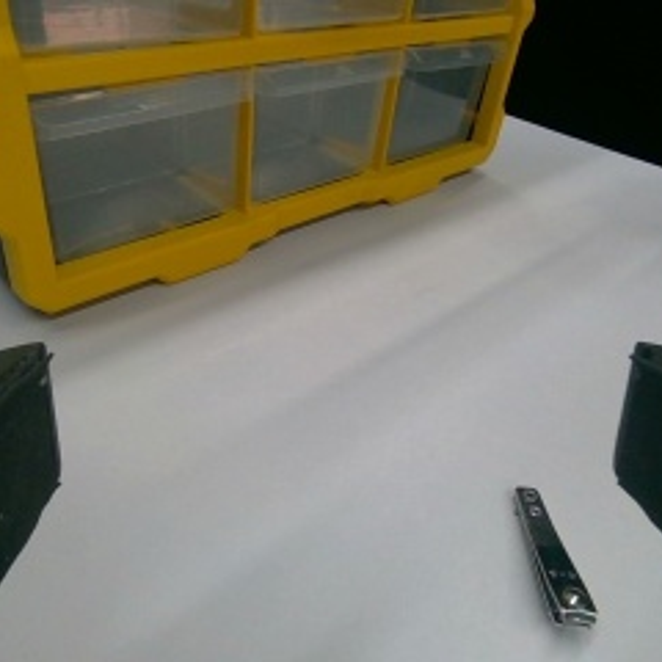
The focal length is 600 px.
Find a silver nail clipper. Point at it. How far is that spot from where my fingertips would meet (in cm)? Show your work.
Where the fingertips would meet: at (324, 371), depth ≈ 11.4 cm
Silver nail clipper: at (558, 580), depth ≈ 19.7 cm
Ahead = object depth - fingertip depth = 19.7 - 11.4 = 8.3 cm
Right of the fingertips ≈ 8.5 cm
Down from the fingertips ≈ 7.5 cm
Total distance = √(ahead² + right² + down²) = √(8.3² + 8.5² + 7.5²) = 14.0 cm
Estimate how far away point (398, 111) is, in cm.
41.4
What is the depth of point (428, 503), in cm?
23.2
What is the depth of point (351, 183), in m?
0.405
